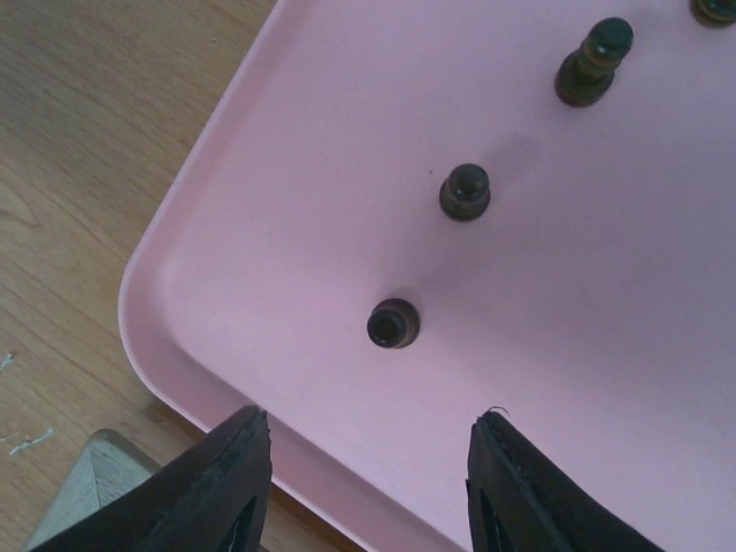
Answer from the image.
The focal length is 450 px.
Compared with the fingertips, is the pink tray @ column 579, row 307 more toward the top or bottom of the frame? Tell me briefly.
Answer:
The pink tray @ column 579, row 307 is closer to the top edge than the fingertips.
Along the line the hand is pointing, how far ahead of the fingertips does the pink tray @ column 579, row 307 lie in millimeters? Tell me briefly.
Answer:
Looks like 48mm.
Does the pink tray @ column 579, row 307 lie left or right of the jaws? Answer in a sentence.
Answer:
That's right.
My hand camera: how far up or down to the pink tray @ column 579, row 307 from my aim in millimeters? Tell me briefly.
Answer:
4mm up in the wrist view.
